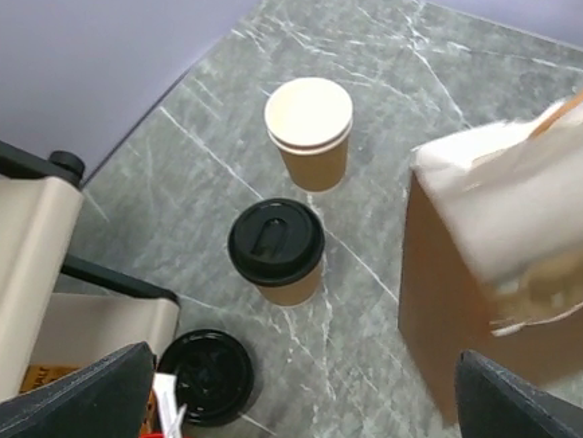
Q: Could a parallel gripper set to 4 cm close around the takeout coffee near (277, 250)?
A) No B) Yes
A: A
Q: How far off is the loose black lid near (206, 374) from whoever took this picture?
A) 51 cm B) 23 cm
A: A
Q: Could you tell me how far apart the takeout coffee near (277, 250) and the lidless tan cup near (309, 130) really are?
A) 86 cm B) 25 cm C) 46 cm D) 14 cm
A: D
